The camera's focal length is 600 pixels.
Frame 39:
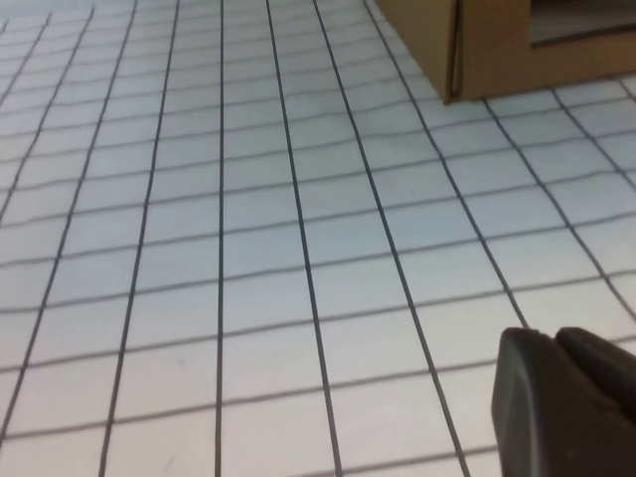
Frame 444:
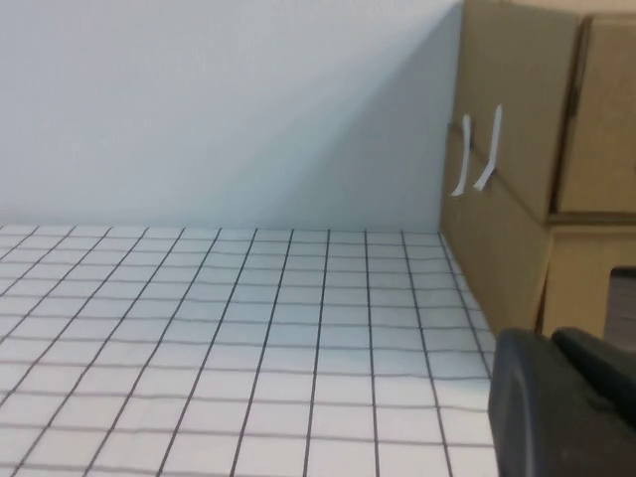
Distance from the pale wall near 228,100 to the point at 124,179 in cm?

About 17.4 cm, straight-line.

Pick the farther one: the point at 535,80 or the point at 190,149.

I'd go with the point at 190,149.

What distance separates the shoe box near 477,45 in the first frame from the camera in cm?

Approximately 40.0 cm.

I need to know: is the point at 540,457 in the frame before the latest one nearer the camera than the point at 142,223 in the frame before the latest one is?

Yes

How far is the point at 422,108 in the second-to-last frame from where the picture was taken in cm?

Depth: 43.8 cm.

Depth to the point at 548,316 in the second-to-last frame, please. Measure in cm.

Maybe 28.3 cm.

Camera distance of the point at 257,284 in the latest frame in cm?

It's about 65.1 cm away.

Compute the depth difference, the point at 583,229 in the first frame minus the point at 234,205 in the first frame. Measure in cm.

Estimated -5.0 cm.

